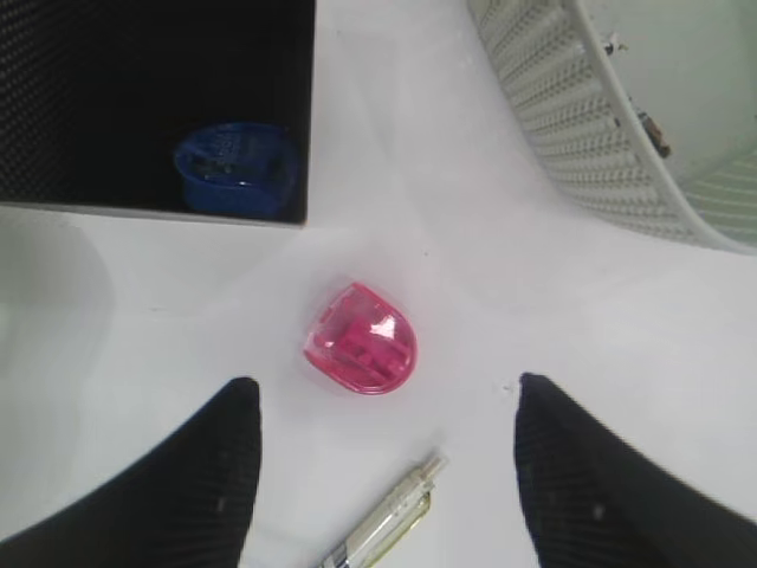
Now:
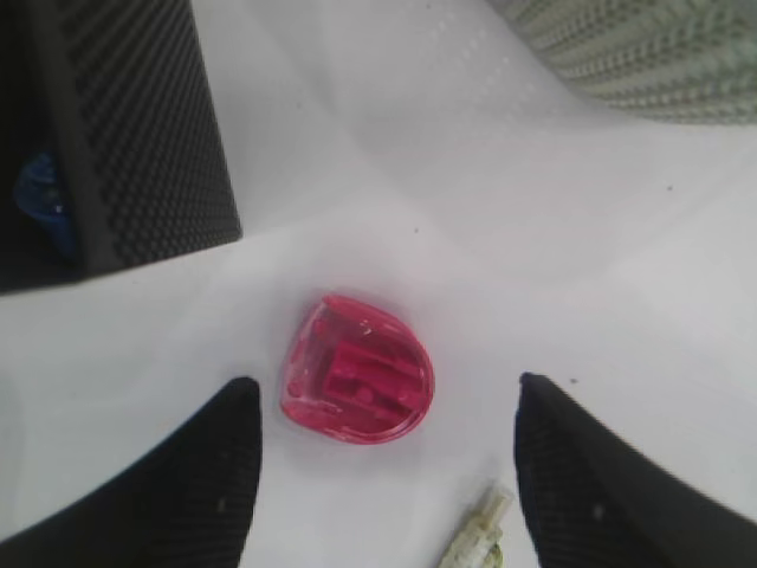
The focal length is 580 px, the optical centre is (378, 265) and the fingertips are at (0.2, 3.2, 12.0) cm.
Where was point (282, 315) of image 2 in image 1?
[320, 288]
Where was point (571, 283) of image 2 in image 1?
[527, 317]
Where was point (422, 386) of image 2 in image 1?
[407, 362]
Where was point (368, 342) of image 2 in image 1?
[376, 321]
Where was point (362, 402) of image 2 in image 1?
[362, 363]
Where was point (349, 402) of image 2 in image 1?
[353, 361]
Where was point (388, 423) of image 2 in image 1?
[377, 381]
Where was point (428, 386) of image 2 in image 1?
[411, 363]
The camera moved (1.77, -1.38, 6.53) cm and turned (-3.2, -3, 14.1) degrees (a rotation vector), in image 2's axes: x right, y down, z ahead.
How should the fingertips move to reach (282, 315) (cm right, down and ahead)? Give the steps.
In image 1: (320, 288)
Lens distortion: small
With the camera's turn undone = (320, 288) rotated by (3.2, 3, -14.1) degrees = (354, 266)
Disparity in x = 354 - 282 = 72 px
Pixels from centre = 354 - 378 = -24 px
Depth = (focal length × move right - pixels from centre × move ahead) / disparity = (580 × 1.77 - (-24) × 6.53) / 72 = (1026.6 - (-156.72)) / 72 = 1183.32 / 72 = 16.4 cm
Right of the camera = (x - centre x) × depth / focal length = (282 - 378) × 16.4 / 580 = -2.7 cm
Down from the camera = (y - centre y) × depth / focal length = (315 - 265) × 16.4 / 580 = 1.4 cm
From the fingertips = (right, down, depth) - fingertips = (-2.7, 1.4, 16.4) - (0.2, 3.2, 12.0) = (-2.9, -1.8, 4.4) cm
Would closing now pinch that exact spot? no
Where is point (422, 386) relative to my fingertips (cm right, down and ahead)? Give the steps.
In image 1: (407, 362)
Lens distortion: small
With the camera's turn undone = (407, 362) rotated by (3.2, 3, -14.1) degrees = (456, 316)
Disparity in y = 316 - 386 = -70 px
Pixels from centre = 316 - 265 = 51 px
Depth = (focal length × move down - pixels from centre × move ahead) / disparity = (580 × (-1.38) - 51 × 6.53) / (-70) = (-800.4 - 333.03) / (-70) = -1133.43 / (-70) = 16.2 cm
Right of the camera = (x - centre x) × depth / focal length = (422 - 378) × 16.2 / 580 = 1.2 cm
Down from the camera = (y - centre y) × depth / focal length = (386 - 265) × 16.2 / 580 = 3.4 cm
From the fingertips = (right, down, depth) - fingertips = (1.2, 3.4, 16.2) - (0.2, 3.2, 12.0) = (1.0, 0.2, 4.2) cm
Would closing now pinch that exact spot? no
